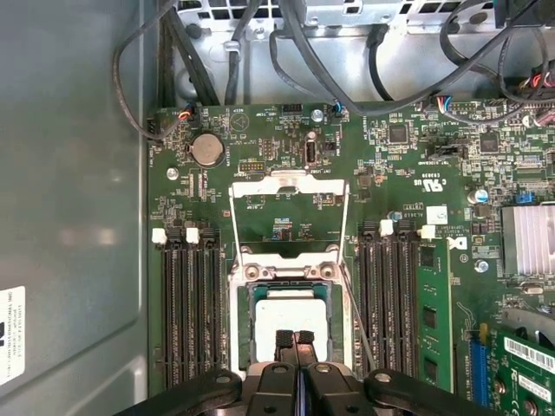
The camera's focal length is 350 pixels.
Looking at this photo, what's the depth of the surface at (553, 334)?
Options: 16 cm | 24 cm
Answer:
16 cm
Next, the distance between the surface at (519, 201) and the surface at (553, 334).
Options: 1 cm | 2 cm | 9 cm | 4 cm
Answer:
9 cm
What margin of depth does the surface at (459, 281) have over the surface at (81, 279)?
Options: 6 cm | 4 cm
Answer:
6 cm
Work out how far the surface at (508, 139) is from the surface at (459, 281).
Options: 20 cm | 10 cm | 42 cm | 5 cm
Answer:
10 cm
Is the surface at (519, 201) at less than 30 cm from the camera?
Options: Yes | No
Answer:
Yes
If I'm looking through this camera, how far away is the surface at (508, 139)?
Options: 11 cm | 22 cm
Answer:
22 cm
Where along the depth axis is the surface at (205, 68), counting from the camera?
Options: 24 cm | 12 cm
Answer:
24 cm
